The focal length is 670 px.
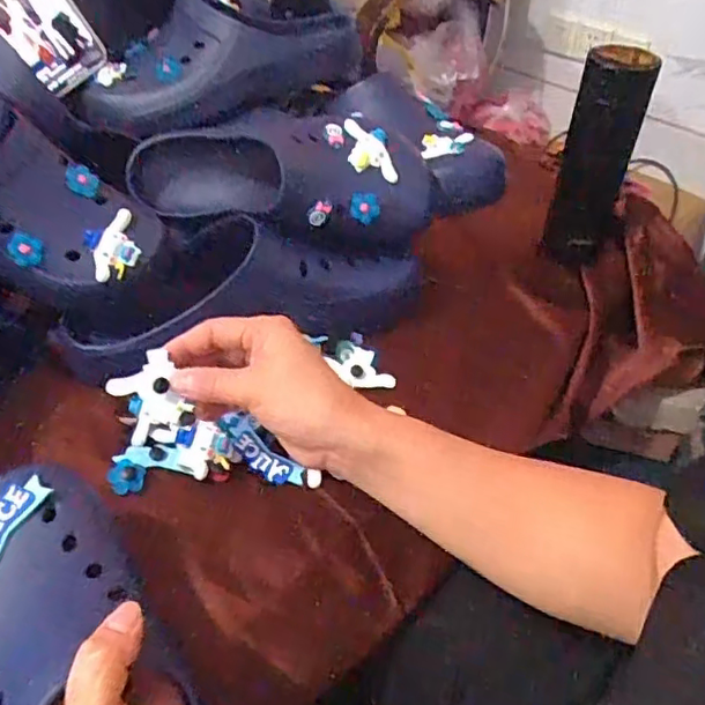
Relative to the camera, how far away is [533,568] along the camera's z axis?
41.0 cm

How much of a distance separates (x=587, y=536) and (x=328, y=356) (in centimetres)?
25.5

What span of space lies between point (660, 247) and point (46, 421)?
595 millimetres

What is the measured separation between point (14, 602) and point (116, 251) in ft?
0.892

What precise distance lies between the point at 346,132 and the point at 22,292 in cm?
28.7

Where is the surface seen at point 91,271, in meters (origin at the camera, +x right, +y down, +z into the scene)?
(-0.200, -0.063, 0.517)

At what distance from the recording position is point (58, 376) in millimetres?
516

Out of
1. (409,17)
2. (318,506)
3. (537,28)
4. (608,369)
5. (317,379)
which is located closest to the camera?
(317,379)

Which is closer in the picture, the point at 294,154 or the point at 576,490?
the point at 576,490

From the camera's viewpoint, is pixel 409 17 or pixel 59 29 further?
pixel 409 17

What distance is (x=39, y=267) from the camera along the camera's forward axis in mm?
510

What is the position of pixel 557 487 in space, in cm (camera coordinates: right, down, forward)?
(12.7, 8.3, 41.7)

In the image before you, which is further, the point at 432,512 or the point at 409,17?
the point at 409,17

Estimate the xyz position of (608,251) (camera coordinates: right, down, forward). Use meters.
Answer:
(0.256, -0.101, 0.674)

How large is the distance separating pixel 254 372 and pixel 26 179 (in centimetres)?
25.1

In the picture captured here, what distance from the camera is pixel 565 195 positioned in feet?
2.329

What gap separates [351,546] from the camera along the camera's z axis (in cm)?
46.7

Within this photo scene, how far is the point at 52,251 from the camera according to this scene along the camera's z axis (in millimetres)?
510

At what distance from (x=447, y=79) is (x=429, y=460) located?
118.7 centimetres

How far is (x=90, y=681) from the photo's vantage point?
28.8 cm

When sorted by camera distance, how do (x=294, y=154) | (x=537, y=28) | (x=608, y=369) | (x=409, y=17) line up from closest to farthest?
1. (x=294, y=154)
2. (x=608, y=369)
3. (x=409, y=17)
4. (x=537, y=28)

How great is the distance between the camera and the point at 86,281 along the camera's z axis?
20.30 inches

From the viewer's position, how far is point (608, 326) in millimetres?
648
